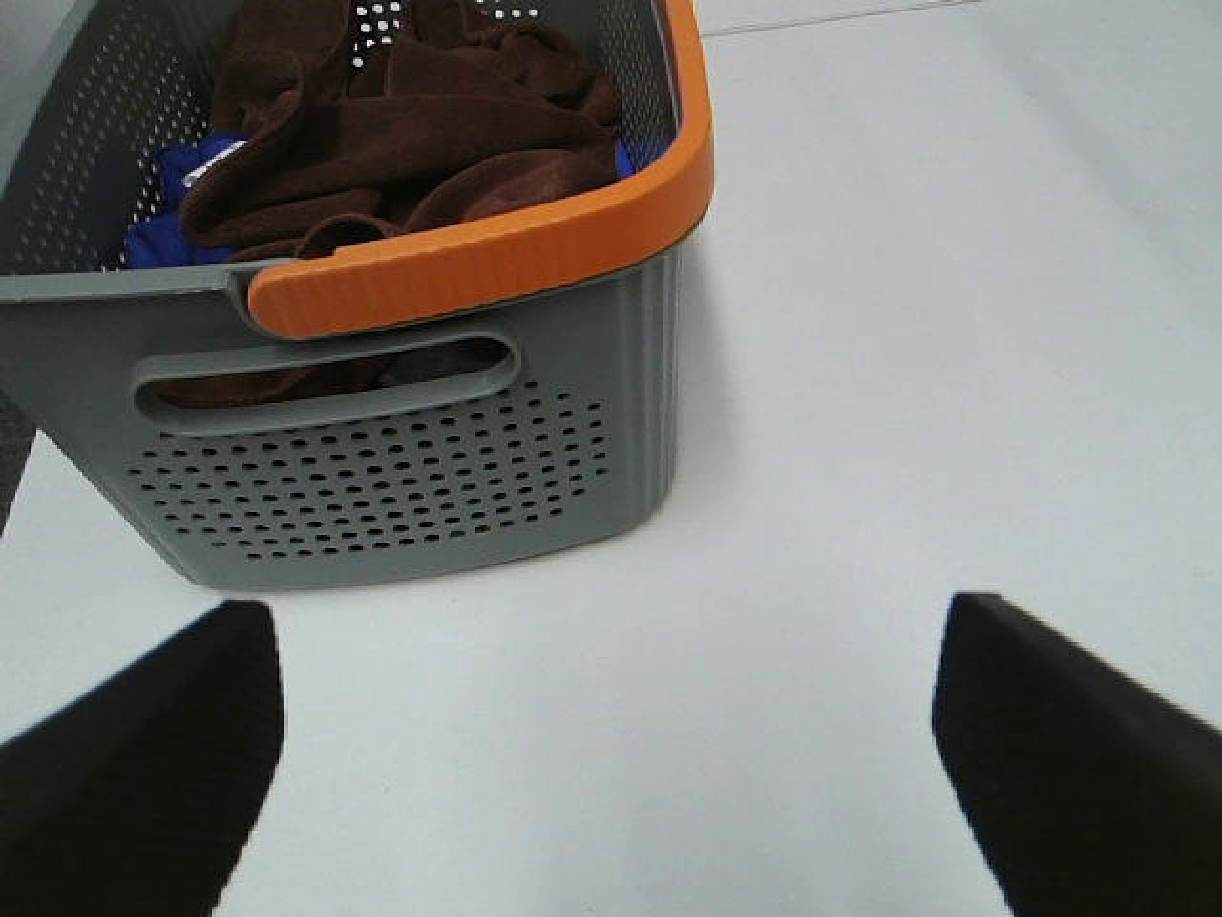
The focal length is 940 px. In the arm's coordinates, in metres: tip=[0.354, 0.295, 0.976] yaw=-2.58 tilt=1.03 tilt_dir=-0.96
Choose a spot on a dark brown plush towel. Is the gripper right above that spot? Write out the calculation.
Dark brown plush towel: pixel (411, 115)
Where the gripper would land: below the image
Error right in the image ≈ -0.096 m
Error up in the image ≈ 0.324 m
Image right, in the arm's axes = (cos(yaw), sin(yaw)) = (cos(-2.58), sin(-2.58)) = (-0.846, -0.533)
Image up, in the arm's axes = (-sin(yaw), cos(yaw)) = (0.533, -0.846)
Move = error right × image right + error up × image up = -0.096 × (-0.846, -0.533) + 0.324 × (0.533, -0.846) = (0.254, -0.223) m
Goal = tip + move = (0.354, 0.295) + (0.254, -0.223) = (0.608, 0.072) m
Length of the move = √(0.254² + (-0.223)²) = 0.338 m
Lined up (within 0.02 m)? 0.338 ≥ 0.02, so no
